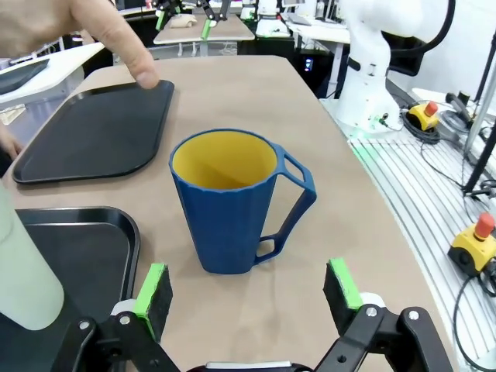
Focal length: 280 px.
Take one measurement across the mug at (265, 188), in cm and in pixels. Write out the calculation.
True size ~ 10.0 cm
Edges: (184, 214), (310, 174)
Apparent size = sqrt((310 - 184)**2 + (214 - 174)**2) = 132 px
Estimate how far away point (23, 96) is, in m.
0.679
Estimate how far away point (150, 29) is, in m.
3.485
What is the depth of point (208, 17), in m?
0.444
